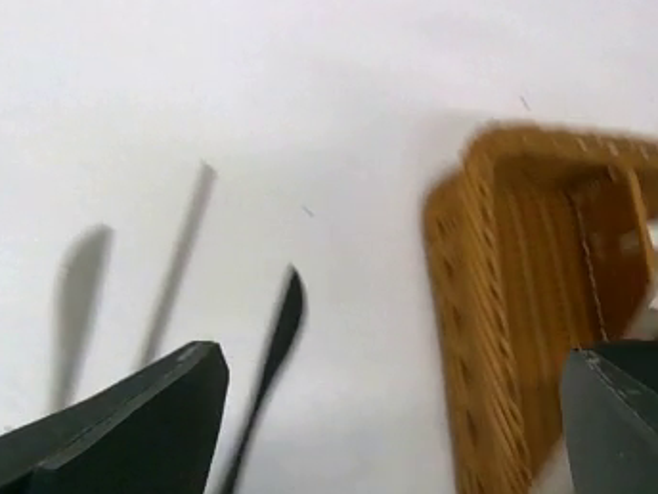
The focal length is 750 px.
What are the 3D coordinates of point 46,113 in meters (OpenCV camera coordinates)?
(-0.122, -0.058, 0.346)

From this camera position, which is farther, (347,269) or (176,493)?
(347,269)

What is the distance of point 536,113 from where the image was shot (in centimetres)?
48.9

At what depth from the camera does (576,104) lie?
20.07 inches

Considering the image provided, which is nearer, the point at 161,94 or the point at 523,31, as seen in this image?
the point at 161,94

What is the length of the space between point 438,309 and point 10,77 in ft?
0.755

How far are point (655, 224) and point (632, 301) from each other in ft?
0.325

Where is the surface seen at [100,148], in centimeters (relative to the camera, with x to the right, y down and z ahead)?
(-10.1, -4.4, 35.1)

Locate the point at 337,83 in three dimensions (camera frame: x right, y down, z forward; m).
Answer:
(0.006, -0.090, 0.421)

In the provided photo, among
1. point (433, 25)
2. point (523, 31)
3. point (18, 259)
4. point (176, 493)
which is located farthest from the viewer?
point (523, 31)

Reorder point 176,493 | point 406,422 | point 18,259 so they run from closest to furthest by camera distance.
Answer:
1. point 176,493
2. point 18,259
3. point 406,422

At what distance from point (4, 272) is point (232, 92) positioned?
140mm

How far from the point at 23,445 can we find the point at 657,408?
8.5 cm

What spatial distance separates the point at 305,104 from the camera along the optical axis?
1.338ft

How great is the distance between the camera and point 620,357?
0.908ft

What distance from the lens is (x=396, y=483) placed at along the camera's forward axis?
0.366 meters

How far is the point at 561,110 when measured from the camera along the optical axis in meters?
0.501

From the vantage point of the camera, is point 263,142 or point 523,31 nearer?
point 263,142

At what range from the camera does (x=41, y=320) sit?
31.8 cm

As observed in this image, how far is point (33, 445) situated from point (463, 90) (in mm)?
405

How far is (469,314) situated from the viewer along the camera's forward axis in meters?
0.370

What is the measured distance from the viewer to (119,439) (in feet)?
0.344

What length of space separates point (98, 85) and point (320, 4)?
13.9 centimetres
